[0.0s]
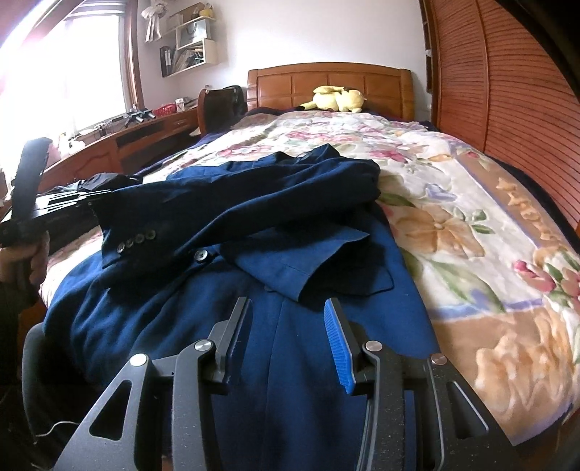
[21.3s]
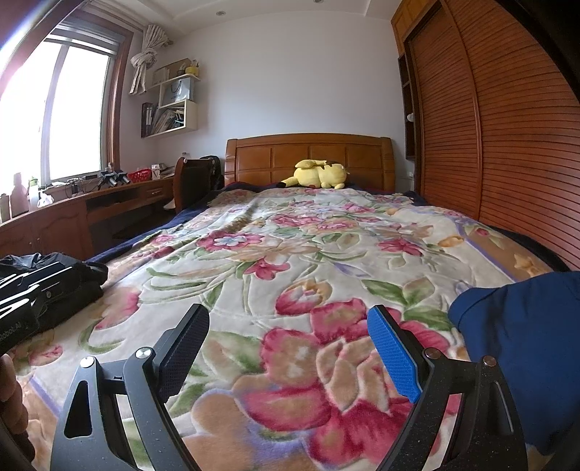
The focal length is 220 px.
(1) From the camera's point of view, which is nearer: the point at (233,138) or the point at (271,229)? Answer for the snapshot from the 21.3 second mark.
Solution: the point at (271,229)
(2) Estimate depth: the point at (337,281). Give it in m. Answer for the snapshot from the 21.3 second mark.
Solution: approx. 0.381 m
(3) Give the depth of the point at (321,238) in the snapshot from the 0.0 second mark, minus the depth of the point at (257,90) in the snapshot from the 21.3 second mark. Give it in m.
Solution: -1.428 m
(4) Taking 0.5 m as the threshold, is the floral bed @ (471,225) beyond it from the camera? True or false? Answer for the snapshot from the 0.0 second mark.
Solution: false
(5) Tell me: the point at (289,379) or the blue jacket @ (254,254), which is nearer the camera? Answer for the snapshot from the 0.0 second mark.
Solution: the point at (289,379)
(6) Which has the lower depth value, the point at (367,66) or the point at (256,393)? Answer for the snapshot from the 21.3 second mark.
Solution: the point at (256,393)
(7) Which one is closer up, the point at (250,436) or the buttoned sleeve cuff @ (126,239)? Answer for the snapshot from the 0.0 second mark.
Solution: the point at (250,436)
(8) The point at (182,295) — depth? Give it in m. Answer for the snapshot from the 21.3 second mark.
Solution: approx. 0.346 m
